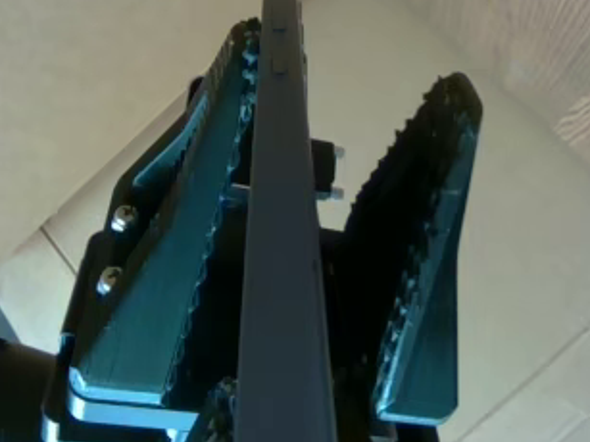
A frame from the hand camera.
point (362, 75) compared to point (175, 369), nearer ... point (175, 369)
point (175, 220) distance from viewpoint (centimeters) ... 12
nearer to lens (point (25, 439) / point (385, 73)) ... point (25, 439)
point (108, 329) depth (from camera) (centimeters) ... 13
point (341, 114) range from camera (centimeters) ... 91
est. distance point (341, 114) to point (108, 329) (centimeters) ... 81
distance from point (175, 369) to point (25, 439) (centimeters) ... 10
